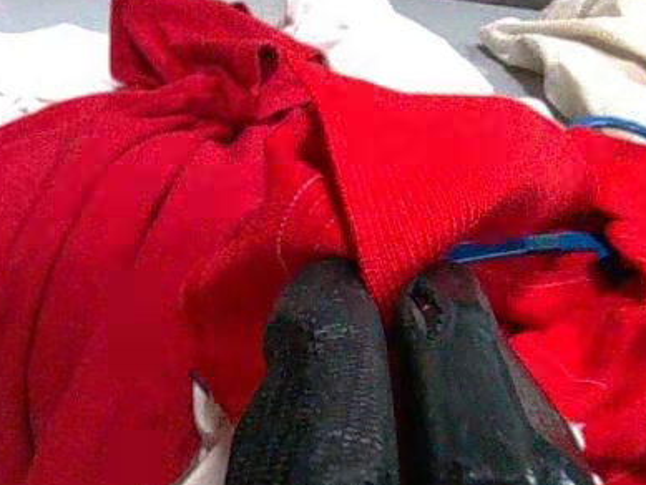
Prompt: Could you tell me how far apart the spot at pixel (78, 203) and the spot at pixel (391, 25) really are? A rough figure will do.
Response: 318 mm.

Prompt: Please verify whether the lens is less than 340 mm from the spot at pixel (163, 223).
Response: Yes.

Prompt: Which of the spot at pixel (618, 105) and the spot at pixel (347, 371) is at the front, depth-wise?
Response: The spot at pixel (347, 371).

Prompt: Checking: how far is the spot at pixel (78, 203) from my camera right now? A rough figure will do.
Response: 274 mm.

